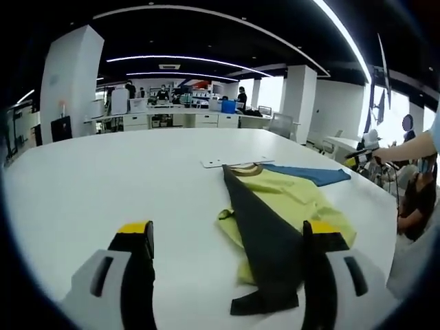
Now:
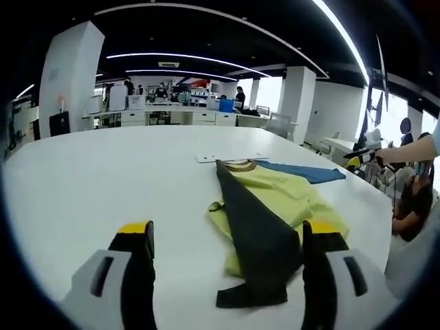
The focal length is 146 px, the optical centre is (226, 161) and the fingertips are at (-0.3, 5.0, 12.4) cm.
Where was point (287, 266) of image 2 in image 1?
[299, 273]
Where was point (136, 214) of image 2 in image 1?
[137, 216]
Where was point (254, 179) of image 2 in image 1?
[262, 183]
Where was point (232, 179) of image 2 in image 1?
[240, 184]
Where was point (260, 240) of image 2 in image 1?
[272, 248]
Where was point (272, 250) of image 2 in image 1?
[284, 258]
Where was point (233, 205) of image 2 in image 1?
[242, 211]
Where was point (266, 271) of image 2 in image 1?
[278, 279]
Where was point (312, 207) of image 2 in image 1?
[319, 211]
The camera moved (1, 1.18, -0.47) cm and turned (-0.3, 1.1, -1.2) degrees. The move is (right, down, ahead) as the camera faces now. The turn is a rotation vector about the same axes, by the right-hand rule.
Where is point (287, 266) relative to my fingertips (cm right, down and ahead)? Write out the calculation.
Same point in image 1: (299, 273)
Lens distortion: too large to triangulate
Depth: about 13.6 cm
Right of the camera: about 7.8 cm
Down from the camera: about 13.3 cm
From the fingertips = (right, down, depth) - fingertips = (7.8, 13.3, 13.6) - (-0.3, 5.0, 12.4) = (8.1, 8.3, 1.2) cm
Between the fingers? no
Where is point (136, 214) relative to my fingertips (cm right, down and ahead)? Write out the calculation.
Same point in image 1: (137, 216)
Lens distortion: too large to triangulate
Depth: about 21.0 cm
Right of the camera: about -16.0 cm
Down from the camera: about 9.3 cm
From the fingertips = (right, down, depth) - fingertips = (-16.0, 9.3, 21.0) - (-0.3, 5.0, 12.4) = (-15.7, 4.3, 8.6) cm
Between the fingers? no
